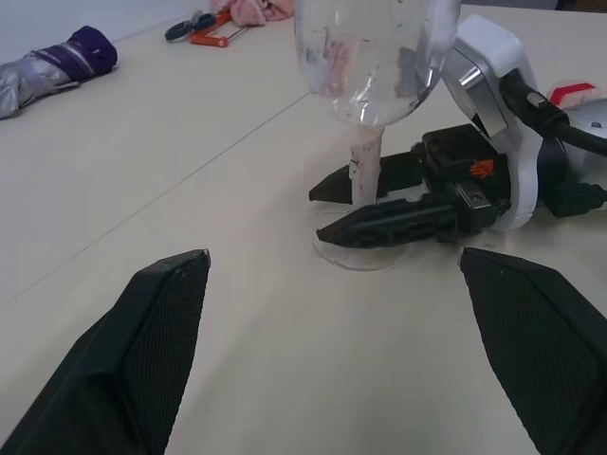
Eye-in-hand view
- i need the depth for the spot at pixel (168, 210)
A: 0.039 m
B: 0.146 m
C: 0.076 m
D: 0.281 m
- D
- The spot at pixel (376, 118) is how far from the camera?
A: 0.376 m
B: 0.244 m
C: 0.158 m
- C
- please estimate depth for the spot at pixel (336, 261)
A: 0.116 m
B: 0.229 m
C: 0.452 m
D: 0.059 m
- B
